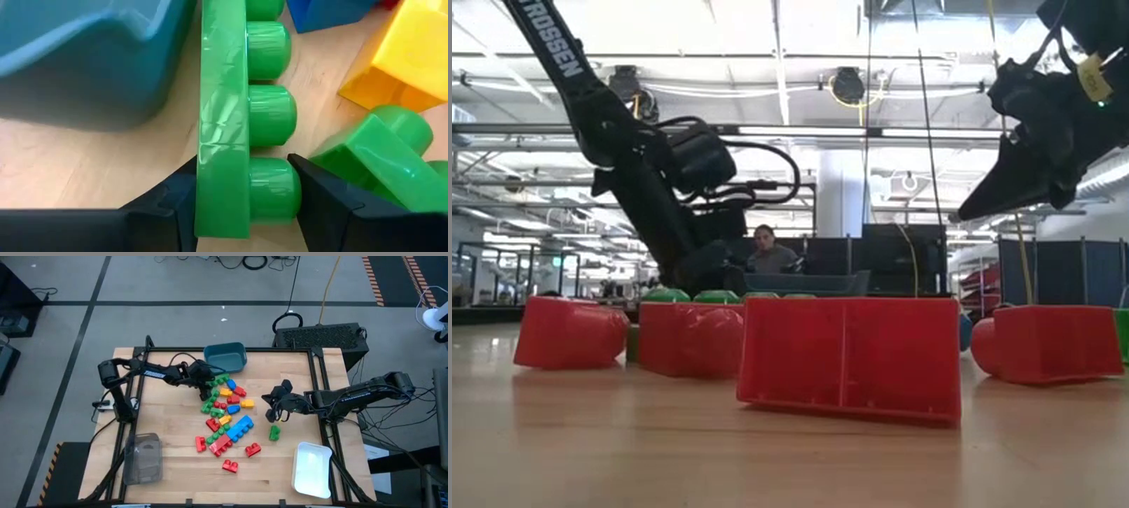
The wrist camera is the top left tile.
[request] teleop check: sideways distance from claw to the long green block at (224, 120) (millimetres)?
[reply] 11mm left
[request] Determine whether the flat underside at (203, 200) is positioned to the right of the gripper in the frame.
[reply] No
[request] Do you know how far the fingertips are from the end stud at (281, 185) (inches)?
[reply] 1.2in
